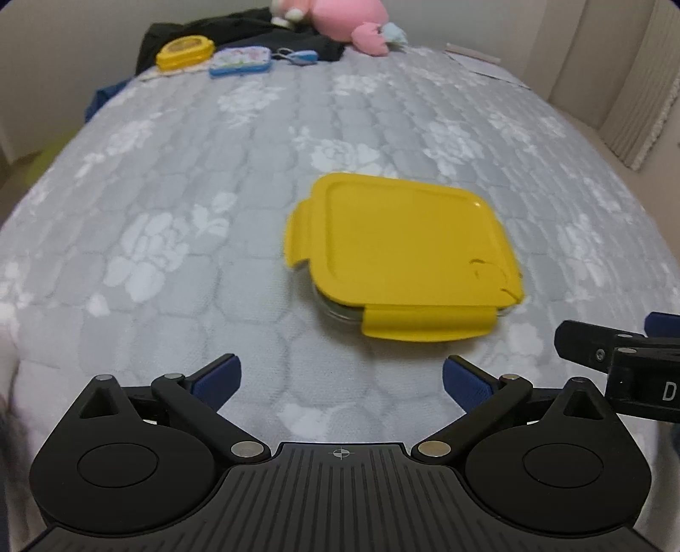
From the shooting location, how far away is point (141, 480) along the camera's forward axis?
0.04 m

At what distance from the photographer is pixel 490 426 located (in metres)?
0.07

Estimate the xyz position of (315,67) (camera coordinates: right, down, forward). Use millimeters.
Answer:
(-66, -540, 678)

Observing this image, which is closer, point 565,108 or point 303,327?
point 303,327

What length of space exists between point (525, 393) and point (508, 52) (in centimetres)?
160.6

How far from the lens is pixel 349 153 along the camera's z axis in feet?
1.48

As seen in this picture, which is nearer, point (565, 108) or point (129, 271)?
point (129, 271)

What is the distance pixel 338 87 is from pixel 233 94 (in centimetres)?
22.6

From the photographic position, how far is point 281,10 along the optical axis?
0.78 metres

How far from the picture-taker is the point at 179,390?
0.277ft

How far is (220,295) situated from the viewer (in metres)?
0.29

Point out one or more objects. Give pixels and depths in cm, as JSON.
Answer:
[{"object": "yellow clip lid", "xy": [404, 251], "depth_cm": 26.2}]

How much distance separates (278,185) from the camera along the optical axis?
389 millimetres

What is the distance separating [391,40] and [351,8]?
172mm

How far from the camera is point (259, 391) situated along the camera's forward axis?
245 millimetres

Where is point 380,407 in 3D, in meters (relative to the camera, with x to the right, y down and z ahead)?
(0.033, 0.106, 0.249)

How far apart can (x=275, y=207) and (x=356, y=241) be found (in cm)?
14.9

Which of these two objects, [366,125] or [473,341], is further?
[366,125]
